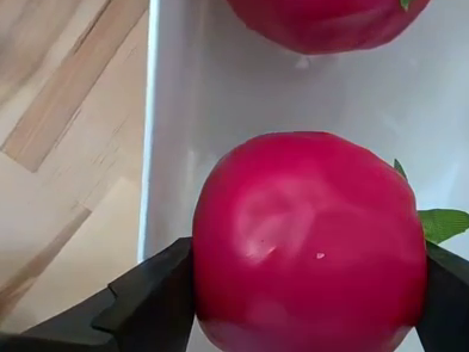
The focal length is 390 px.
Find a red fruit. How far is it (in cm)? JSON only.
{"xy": [307, 269], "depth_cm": 8.0}
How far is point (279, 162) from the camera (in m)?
0.09
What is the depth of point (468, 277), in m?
0.08
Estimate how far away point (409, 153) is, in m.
0.18
